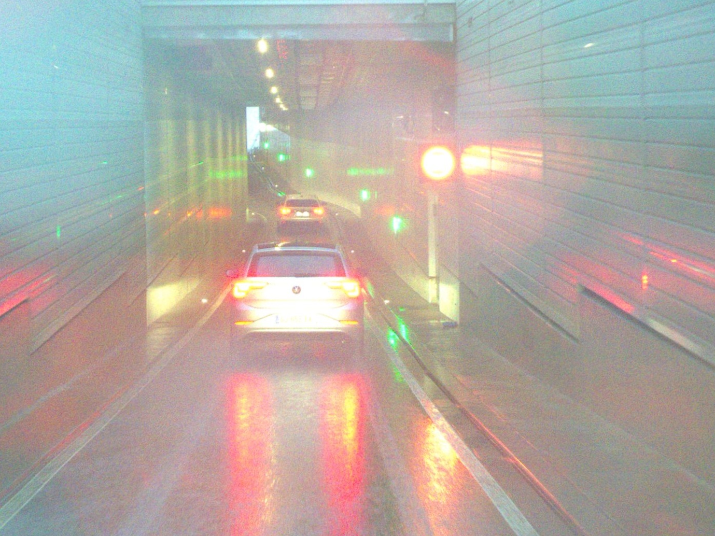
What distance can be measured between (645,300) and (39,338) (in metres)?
5.34

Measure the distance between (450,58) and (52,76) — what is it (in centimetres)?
1622

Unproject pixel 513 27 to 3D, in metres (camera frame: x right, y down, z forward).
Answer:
(1.89, -2.90, 21.57)

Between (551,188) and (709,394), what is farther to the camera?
(551,188)

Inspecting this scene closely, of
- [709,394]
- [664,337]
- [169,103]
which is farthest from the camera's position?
[169,103]

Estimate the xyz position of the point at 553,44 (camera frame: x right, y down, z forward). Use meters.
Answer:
(1.98, -2.24, 17.98)

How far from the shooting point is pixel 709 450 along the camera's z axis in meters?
11.1

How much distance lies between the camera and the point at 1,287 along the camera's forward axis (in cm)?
1342

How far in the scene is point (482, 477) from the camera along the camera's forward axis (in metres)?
11.9

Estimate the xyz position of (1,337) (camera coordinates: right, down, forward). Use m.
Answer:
(-2.73, 0.53, 13.60)

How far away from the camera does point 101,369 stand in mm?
19903

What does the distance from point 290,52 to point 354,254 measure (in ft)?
42.1

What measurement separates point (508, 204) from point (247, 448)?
4499mm

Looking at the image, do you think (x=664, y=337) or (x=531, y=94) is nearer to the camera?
(x=664, y=337)

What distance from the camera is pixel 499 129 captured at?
23628 mm

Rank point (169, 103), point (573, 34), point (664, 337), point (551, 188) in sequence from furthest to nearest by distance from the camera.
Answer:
point (169, 103) > point (551, 188) > point (573, 34) > point (664, 337)

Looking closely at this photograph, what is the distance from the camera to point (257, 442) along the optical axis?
21247 millimetres

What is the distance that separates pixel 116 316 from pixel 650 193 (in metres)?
10.0

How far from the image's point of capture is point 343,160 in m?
21.2

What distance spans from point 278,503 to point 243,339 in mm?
1990

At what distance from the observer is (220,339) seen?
21.2 m

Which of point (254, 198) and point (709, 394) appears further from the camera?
point (254, 198)

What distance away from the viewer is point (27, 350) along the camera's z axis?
48.9 feet
